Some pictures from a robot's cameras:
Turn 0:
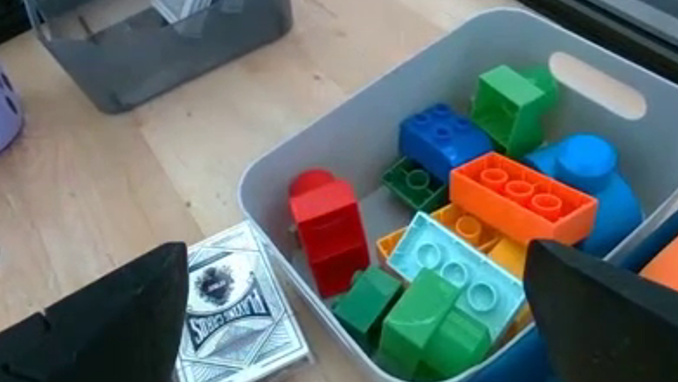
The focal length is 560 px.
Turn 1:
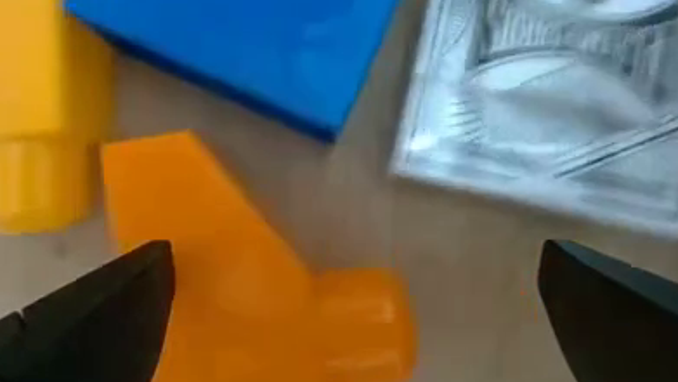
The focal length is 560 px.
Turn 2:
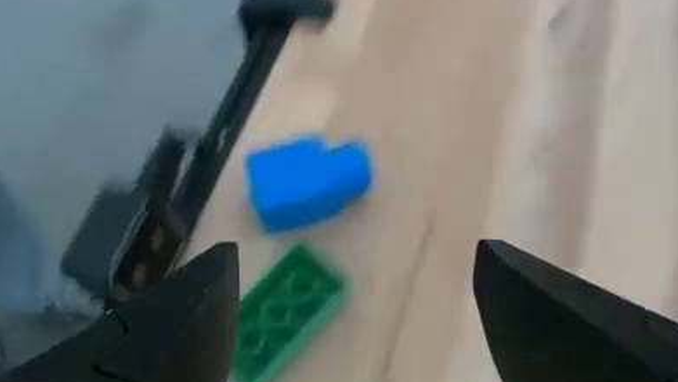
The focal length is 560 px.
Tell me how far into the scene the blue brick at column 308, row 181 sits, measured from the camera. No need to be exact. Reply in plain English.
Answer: Estimated at 261 mm.
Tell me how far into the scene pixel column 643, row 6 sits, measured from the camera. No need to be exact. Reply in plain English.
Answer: Approximately 344 mm.
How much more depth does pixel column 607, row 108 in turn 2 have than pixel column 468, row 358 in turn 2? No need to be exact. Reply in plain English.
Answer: About 59 mm.
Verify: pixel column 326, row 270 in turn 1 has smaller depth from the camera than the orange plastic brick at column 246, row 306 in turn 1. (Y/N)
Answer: N
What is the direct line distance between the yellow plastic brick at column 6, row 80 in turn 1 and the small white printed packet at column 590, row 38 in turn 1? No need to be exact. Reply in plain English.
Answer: Straight line: 125 mm.
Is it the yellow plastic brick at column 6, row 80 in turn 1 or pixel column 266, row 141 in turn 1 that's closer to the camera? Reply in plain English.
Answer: The yellow plastic brick at column 6, row 80 in turn 1 is nearer the lens.
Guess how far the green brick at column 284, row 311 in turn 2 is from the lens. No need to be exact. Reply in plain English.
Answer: 241 mm from the camera.
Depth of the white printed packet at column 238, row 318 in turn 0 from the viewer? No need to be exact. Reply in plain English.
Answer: About 294 mm from the camera.
